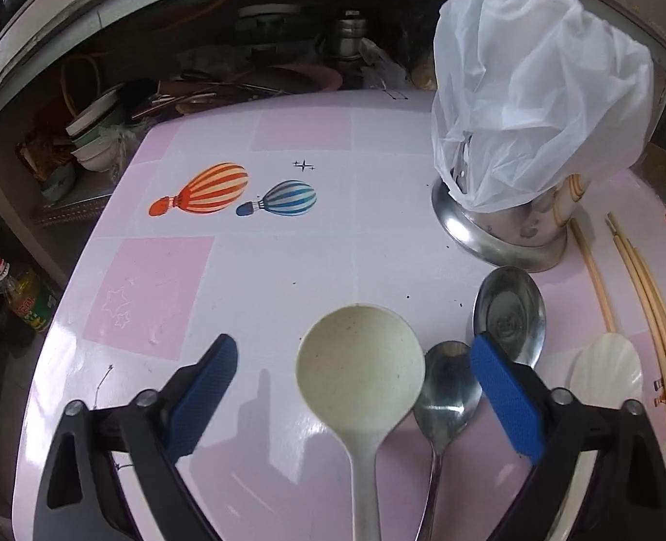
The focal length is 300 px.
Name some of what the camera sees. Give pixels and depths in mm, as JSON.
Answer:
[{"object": "pink patterned tabletop", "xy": [160, 286], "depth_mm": 182}, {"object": "round cream plastic ladle", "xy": [361, 374], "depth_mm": 126}]

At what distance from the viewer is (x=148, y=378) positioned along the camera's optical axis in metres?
0.14

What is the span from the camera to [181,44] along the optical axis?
548mm

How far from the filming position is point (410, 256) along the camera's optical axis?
0.19 m

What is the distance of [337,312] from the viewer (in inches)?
5.20

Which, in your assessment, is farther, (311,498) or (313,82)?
(313,82)

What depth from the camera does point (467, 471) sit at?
0.11 m

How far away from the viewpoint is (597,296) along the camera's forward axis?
154 mm

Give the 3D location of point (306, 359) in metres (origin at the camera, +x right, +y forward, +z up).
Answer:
(-0.012, 0.128, -0.040)

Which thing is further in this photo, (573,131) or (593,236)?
(593,236)

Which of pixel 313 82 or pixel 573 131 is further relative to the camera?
pixel 313 82

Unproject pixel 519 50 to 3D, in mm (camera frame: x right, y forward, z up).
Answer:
(79, 83, 95)

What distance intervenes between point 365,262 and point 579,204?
8.93 inches

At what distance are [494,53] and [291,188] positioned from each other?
17.6 cm

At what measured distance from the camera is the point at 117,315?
0.17m

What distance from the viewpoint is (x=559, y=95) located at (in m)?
0.08

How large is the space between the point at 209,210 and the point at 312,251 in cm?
9.7

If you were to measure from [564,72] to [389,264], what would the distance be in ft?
0.48
